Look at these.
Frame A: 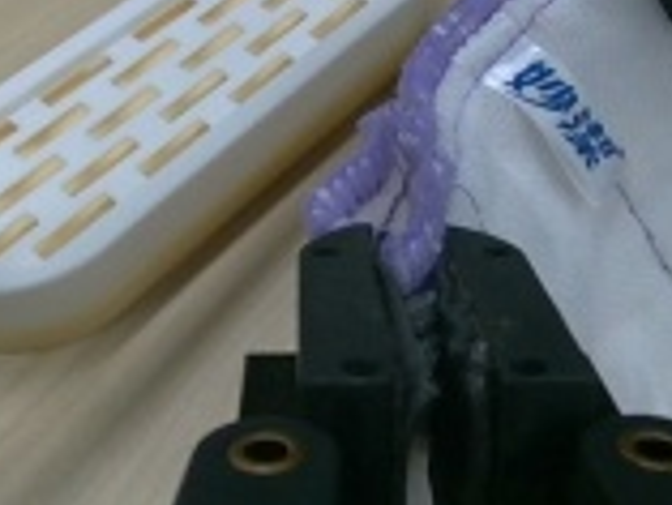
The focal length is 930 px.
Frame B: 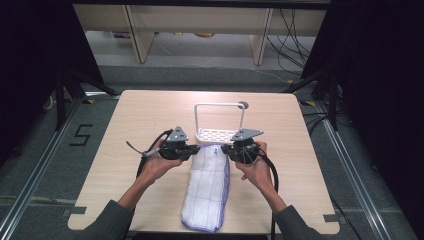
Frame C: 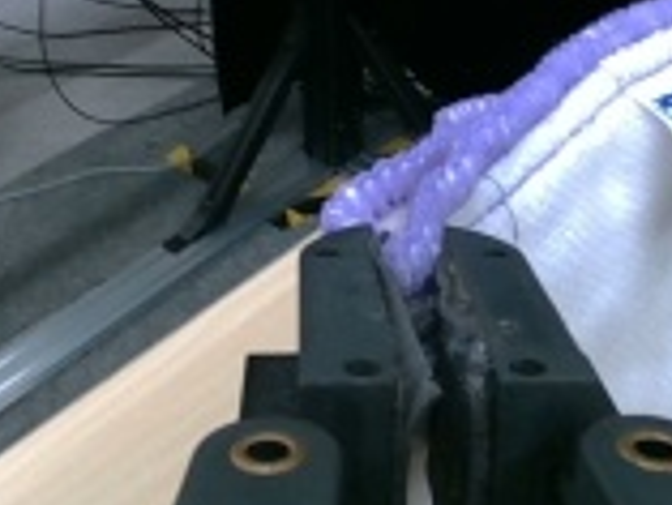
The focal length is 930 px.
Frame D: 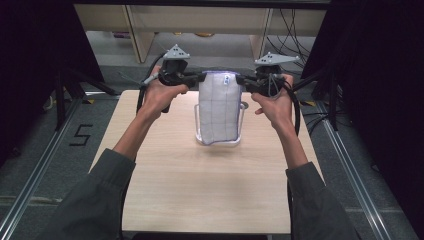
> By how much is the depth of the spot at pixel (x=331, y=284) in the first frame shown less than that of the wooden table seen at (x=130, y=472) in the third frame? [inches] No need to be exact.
14
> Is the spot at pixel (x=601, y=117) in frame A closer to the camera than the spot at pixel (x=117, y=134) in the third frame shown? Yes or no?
Yes
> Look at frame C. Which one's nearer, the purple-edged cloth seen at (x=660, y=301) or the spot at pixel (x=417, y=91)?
purple-edged cloth seen at (x=660, y=301)
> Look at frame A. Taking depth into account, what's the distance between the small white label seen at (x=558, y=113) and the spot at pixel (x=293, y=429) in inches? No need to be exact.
3
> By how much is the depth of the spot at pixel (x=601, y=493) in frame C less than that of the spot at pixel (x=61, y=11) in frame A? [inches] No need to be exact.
8
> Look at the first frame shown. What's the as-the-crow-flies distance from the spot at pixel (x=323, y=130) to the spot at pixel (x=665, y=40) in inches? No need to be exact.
4
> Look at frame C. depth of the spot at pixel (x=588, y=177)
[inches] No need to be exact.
6
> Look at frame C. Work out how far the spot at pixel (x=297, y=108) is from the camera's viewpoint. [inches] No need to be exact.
68
